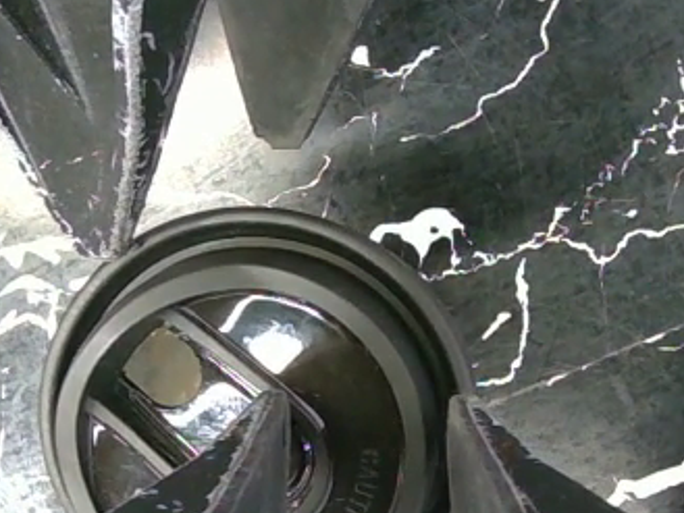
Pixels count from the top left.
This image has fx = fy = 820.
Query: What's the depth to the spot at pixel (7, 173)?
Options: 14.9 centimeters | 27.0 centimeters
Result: 27.0 centimeters
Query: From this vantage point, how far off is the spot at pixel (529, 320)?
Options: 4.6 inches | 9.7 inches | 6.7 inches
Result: 9.7 inches
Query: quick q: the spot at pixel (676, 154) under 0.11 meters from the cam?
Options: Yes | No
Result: No
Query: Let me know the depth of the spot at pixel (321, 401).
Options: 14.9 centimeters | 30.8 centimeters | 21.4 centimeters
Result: 14.9 centimeters
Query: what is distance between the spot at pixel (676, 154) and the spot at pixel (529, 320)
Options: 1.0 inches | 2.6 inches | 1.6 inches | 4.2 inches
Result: 2.6 inches
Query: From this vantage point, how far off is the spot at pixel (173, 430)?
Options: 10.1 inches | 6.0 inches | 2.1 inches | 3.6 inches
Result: 6.0 inches
